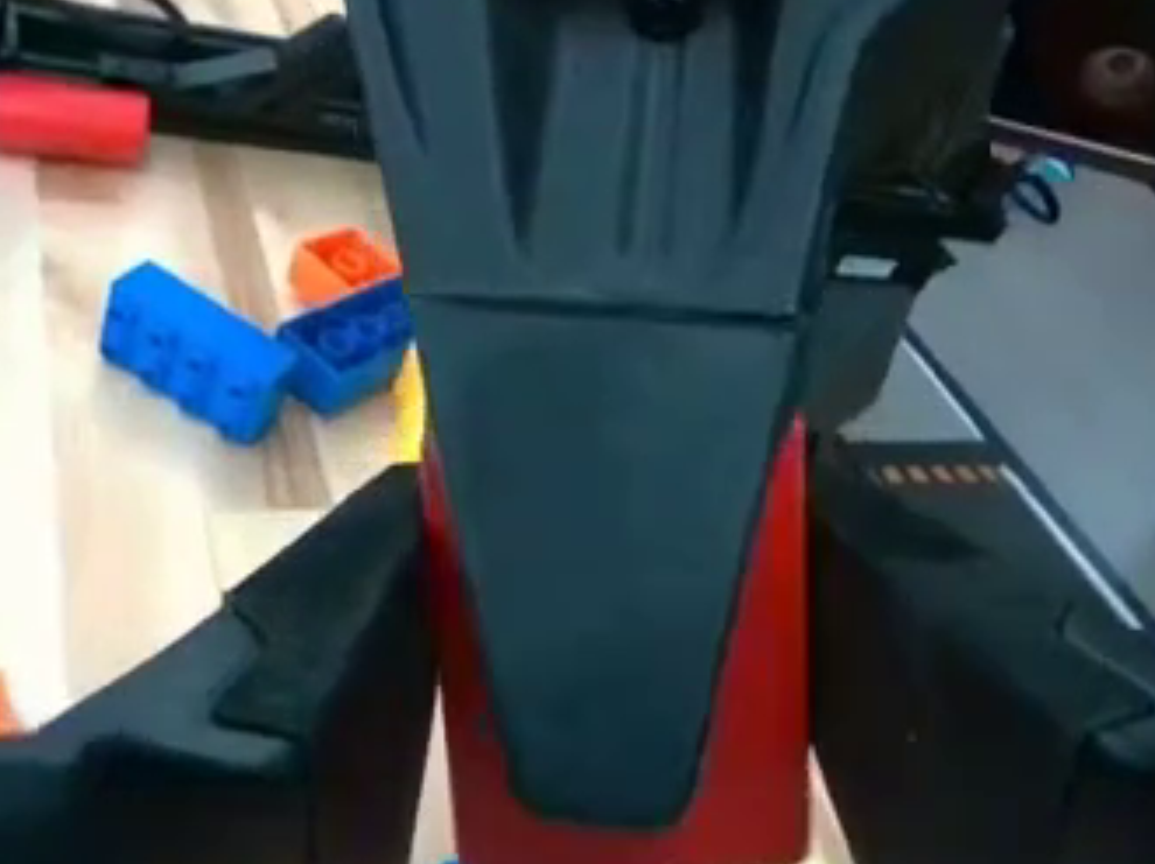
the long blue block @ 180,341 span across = 3.4 centimetres
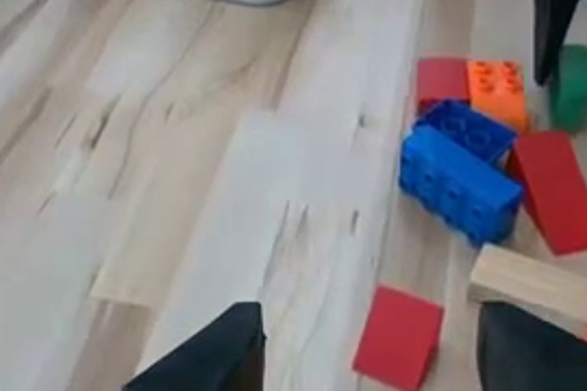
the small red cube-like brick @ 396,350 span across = 3.2 centimetres
